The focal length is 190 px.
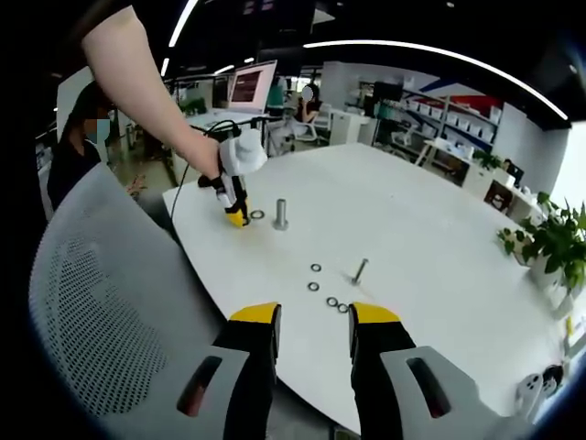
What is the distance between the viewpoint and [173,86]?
298.0 centimetres

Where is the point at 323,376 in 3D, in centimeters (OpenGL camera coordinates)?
(2.3, -20.1, -18.8)

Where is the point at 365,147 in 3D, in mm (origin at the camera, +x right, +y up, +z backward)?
(382, 463, -1137)

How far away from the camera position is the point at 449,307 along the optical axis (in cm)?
26.9

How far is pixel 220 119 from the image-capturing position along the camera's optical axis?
0.662 m

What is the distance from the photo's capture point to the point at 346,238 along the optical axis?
0.413m

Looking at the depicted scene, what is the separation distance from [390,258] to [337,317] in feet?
0.594

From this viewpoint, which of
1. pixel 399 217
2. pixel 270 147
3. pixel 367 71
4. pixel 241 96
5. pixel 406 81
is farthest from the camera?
pixel 367 71

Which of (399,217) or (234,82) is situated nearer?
(399,217)

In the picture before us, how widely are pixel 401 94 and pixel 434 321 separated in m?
4.141

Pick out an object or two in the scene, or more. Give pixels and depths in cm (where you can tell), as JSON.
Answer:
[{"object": "light washer", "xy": [257, 215], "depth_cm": 45.0}, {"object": "small washers", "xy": [313, 287], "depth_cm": 30.7}, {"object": "grey mesh chair", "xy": [92, 312]}]

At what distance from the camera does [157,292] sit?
0.197m

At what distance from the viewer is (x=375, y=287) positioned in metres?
0.313

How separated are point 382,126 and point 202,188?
4.322 m

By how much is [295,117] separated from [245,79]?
6.146ft

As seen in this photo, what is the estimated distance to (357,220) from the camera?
1.555ft

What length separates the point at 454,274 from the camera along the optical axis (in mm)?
337

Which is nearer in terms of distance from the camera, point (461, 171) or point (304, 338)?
point (304, 338)
